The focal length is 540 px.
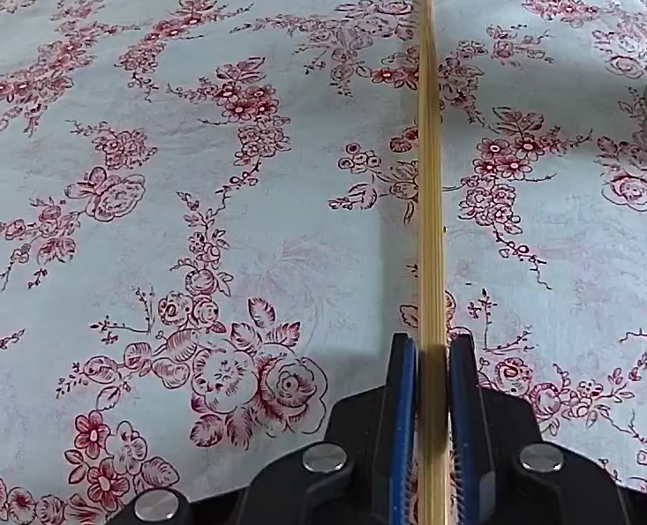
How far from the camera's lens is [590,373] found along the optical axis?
123 millimetres

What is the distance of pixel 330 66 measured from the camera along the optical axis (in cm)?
19.3

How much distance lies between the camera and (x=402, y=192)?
0.16 meters

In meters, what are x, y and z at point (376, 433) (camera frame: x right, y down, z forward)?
(0.008, 0.030, 0.091)

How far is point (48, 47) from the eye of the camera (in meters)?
0.21

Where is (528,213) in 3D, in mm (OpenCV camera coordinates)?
(60, -14, 152)

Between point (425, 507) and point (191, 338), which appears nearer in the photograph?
point (425, 507)

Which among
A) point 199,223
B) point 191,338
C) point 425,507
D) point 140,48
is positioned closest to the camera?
point 425,507

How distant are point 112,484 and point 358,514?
6.7 cm

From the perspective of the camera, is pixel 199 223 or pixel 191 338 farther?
pixel 199 223

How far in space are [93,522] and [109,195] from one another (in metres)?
0.10

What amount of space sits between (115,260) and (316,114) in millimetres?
82

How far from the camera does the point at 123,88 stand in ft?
0.63

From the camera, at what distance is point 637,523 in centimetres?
6.5

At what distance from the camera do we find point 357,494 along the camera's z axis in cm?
7.8

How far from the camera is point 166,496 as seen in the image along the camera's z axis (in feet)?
0.25

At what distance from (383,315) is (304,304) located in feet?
0.07
